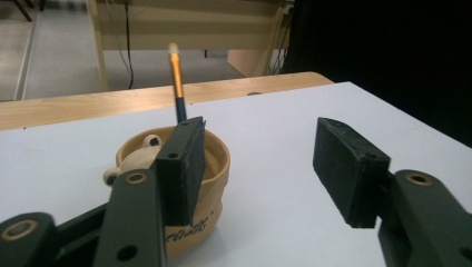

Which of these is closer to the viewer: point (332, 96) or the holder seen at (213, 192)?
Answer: The holder seen at (213, 192) is the nearer one.
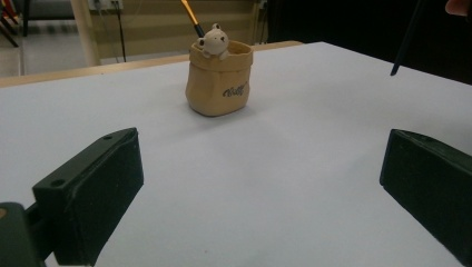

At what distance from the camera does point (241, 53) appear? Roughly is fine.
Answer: Its depth is about 0.32 m.
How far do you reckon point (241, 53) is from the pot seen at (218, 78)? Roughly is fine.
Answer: I get 0.07 m.
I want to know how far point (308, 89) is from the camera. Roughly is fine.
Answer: It's about 0.41 m away.
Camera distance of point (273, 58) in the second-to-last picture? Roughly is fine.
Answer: 1.88 m.
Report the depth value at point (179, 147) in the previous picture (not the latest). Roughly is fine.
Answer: Around 0.08 m.
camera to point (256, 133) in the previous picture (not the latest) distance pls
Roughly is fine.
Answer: 0.34 m.
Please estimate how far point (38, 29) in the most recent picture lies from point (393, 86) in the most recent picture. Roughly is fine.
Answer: approx 4.07 m
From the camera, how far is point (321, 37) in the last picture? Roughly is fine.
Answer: About 1.30 m from the camera.
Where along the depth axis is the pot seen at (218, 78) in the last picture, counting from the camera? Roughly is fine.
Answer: It's 0.28 m away.
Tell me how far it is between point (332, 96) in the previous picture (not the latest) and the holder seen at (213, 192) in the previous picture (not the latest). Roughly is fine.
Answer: I'd say 0.40 m.
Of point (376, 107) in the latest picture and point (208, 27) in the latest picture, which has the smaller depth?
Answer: Point (376, 107) in the latest picture, by the look of it.
